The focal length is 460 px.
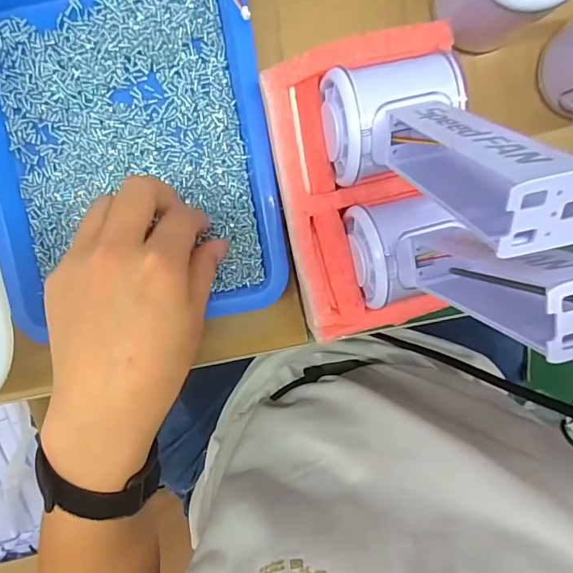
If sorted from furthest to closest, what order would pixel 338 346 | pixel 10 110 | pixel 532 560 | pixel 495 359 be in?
pixel 495 359 > pixel 338 346 > pixel 10 110 > pixel 532 560

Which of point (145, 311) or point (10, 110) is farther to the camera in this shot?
point (10, 110)

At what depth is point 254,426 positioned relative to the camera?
391mm

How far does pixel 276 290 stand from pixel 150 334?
0.316 ft

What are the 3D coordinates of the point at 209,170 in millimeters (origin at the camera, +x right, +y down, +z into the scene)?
(-50, -71, 289)

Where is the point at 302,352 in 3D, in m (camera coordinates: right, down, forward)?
(0.012, 0.071, 0.491)

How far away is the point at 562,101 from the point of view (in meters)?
0.294

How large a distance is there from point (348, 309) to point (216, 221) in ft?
0.322

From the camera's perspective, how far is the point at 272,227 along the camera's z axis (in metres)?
0.281

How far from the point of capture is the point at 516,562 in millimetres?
230

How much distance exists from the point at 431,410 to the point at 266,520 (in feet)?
0.547

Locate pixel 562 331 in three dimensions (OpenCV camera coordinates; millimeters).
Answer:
(82, 15, 156)

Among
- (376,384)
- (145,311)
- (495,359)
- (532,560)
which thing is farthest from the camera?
(495,359)

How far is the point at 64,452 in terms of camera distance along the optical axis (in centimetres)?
21.4

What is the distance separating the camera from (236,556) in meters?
0.276

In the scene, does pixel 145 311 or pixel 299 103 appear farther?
pixel 299 103

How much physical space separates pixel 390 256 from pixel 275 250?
7.1 centimetres

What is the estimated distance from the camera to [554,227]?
0.163 meters

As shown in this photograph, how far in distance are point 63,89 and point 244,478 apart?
29.9cm

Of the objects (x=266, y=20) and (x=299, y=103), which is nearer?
(x=299, y=103)

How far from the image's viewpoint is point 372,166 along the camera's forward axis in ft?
0.790

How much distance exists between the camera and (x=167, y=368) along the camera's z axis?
0.721ft

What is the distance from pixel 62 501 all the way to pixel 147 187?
0.169m
